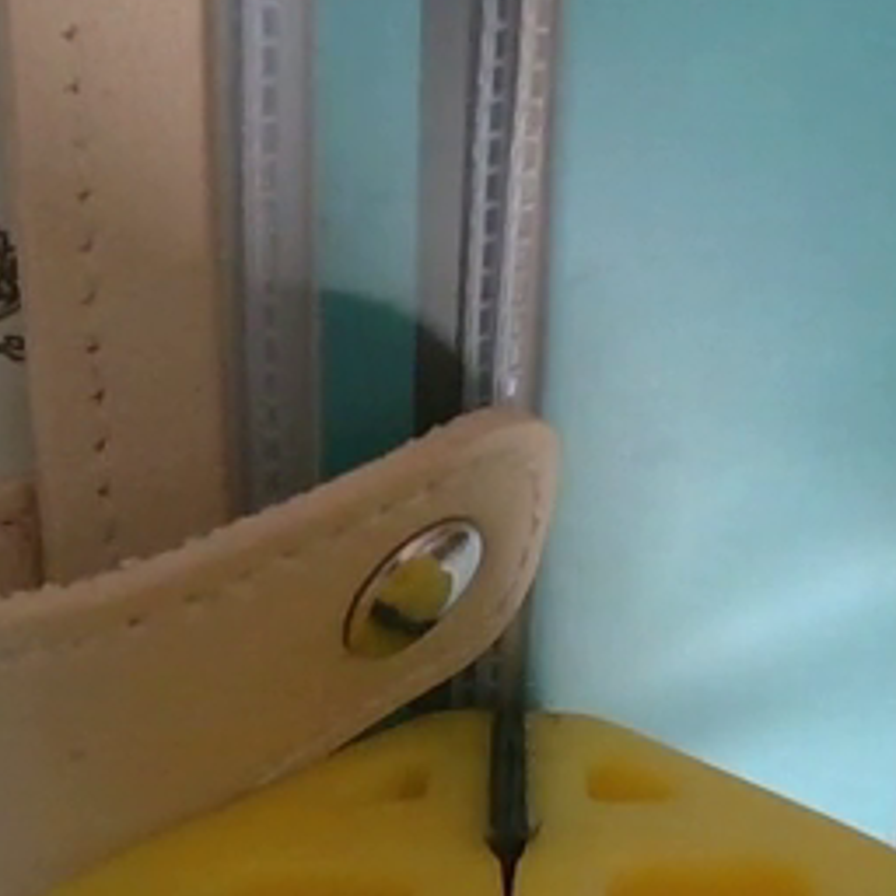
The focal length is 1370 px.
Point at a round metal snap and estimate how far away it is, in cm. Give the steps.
Location: (421, 579)
Edge pixels: (350, 651), (474, 528)
Size in pixels = sqrt((474 - 350)^2 + (651 - 528)^2) = 175 px
Physical size ≈ 1.0 cm
Depth = focal length * physical size / size in pixels = 1370 * 1.0 / 175 = 7.8 cm
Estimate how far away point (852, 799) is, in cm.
11.1
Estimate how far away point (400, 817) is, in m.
0.075
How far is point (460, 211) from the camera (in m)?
0.082
